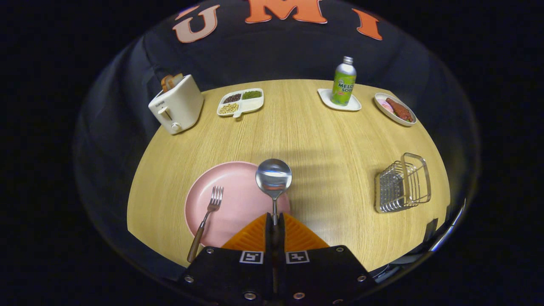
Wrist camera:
Q: Quick one: depth of the spoon at (273, 181)? Roughly is fine. Spell it out.
A: fifteen centimetres
Q: Find the real distance, not the image one, between the spoon at (273, 181) and the surface at (248, 67). Roughly is fine. Spell it out.
A: seventy-one centimetres
Q: Looking at this photo, what's the depth of the fork at (199, 233)? Roughly is fine. Spell it out.
A: nineteen centimetres
